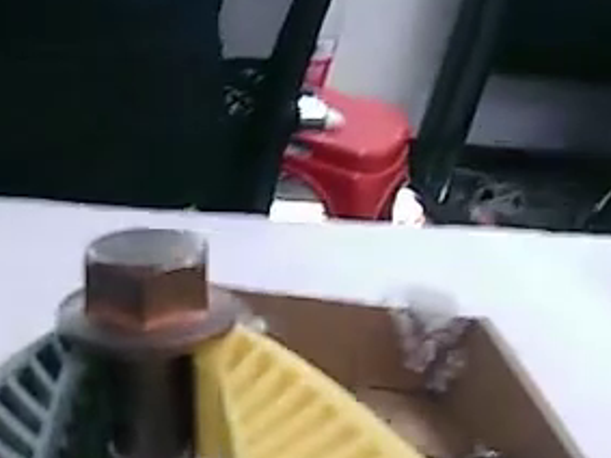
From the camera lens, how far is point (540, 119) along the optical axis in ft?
7.714

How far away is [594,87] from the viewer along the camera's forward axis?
7.653 ft

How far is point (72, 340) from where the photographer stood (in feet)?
0.373

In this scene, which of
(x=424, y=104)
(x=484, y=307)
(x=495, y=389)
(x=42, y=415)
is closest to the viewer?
(x=42, y=415)

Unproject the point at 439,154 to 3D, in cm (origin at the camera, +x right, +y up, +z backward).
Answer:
(30.0, 17.0, -225.1)

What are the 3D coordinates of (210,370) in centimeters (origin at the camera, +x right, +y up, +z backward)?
(-1.1, -1.6, -11.4)

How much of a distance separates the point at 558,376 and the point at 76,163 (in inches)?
16.79

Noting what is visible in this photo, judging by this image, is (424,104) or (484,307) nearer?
(484,307)

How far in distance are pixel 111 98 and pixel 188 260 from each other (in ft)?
2.212

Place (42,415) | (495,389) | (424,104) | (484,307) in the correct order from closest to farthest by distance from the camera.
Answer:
(42,415)
(495,389)
(484,307)
(424,104)

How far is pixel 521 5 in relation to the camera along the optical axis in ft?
6.989

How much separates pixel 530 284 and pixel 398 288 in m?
0.108

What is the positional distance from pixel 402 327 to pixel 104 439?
307mm

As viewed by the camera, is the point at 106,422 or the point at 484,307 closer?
the point at 106,422

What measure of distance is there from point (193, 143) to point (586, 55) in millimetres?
1604

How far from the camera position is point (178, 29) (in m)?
0.760

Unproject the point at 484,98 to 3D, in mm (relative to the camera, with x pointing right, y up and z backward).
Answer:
(408, 301, -2286)

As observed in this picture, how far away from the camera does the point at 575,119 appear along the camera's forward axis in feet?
7.796

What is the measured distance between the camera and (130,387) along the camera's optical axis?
0.113 m

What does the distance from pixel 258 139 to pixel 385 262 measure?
0.991ft

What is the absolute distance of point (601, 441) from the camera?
0.479 metres

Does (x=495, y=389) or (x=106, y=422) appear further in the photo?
(x=495, y=389)

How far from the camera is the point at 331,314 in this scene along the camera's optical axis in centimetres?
40.6
